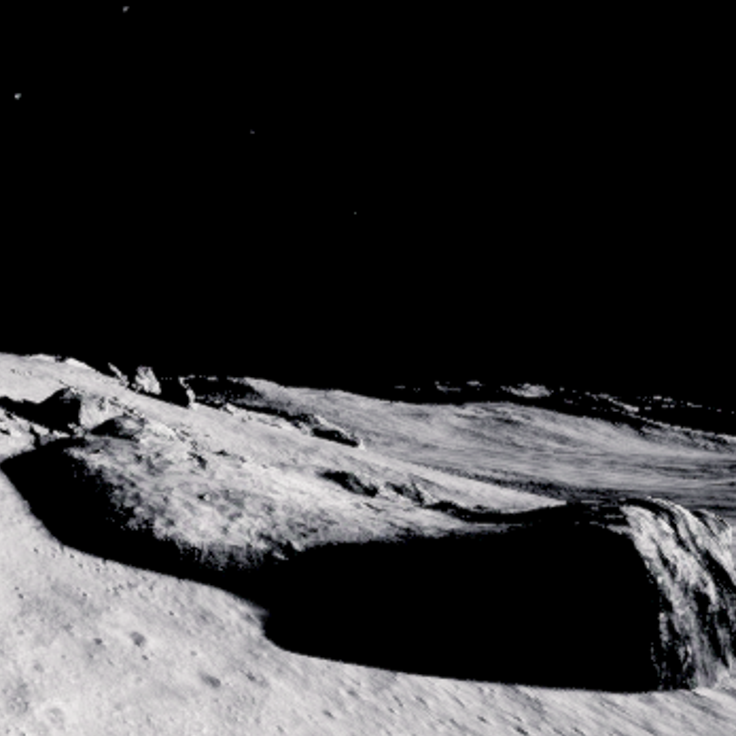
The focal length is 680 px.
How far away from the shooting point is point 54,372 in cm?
5327

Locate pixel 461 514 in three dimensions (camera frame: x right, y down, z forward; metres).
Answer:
(3.90, 6.60, 31.20)

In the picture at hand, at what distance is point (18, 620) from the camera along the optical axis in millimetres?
11145

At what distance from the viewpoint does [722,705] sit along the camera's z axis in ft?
66.4

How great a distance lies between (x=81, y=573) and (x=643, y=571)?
51.3ft

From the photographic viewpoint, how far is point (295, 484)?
27.4m

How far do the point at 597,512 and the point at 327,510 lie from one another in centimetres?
888

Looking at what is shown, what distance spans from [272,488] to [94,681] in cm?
1523

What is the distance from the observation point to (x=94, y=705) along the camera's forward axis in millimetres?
9103

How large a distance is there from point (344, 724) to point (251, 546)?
8.21 metres

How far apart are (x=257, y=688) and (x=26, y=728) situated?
464 cm

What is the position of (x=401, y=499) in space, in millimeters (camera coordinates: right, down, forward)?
(1513, 7127, 37039)

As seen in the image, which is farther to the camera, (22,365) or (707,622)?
(22,365)

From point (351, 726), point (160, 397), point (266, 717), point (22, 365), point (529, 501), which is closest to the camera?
point (266, 717)

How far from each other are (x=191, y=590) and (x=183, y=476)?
22.1ft

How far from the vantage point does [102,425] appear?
31578 mm

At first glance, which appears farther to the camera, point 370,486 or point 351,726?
point 370,486

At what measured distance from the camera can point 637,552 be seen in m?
21.0

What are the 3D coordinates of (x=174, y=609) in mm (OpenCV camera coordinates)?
(-4418, 5446, 14863)

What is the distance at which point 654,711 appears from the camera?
18.5m

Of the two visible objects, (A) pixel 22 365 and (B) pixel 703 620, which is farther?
(A) pixel 22 365

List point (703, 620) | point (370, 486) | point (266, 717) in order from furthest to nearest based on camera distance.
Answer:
point (370, 486) → point (703, 620) → point (266, 717)

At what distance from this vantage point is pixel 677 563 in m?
22.5
